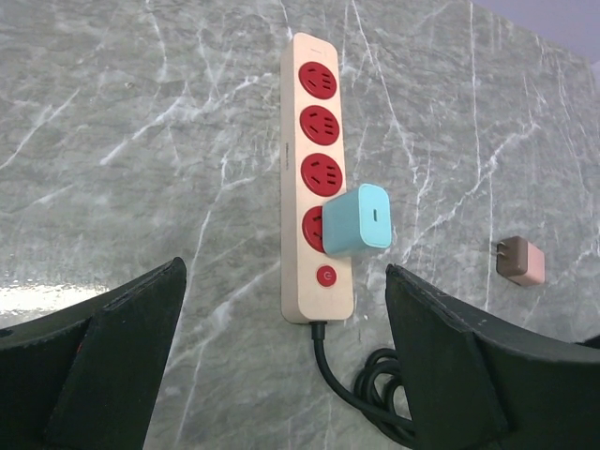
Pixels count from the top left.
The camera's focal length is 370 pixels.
Operator: If the image were wrongly displayed as its mirror image, which way would one look from the beige power strip to find the pale pink-and-brown plug located at (520, 262), left or right?
1: right 2: left
Robot: 2: left
Operator: Turn this picture upside down. Is the teal plug located at (356, 220) then on the right or left of the pale pink-and-brown plug located at (520, 262)?
1: right 2: left
Robot: 1: right
Operator: Scrolling through this picture from its upper end, which of the pale pink-and-brown plug located at (520, 262) or the beige power strip do you come across first?
1: the pale pink-and-brown plug 2: the beige power strip
Robot: 2: the beige power strip
Operator: If the camera's view of one object were obstructed by the other after lining them up, which would be getting obstructed, the teal plug located at (356, 220) or the pale pink-and-brown plug located at (520, 262)?
1: the teal plug 2: the pale pink-and-brown plug
Robot: 2: the pale pink-and-brown plug
Operator: For a loop over y counting down from height-1 in top-left-origin pixel coordinates, which is reached first, the beige power strip or the pale pink-and-brown plug located at (520, 262)?
1: the pale pink-and-brown plug 2: the beige power strip
Robot: 1: the pale pink-and-brown plug
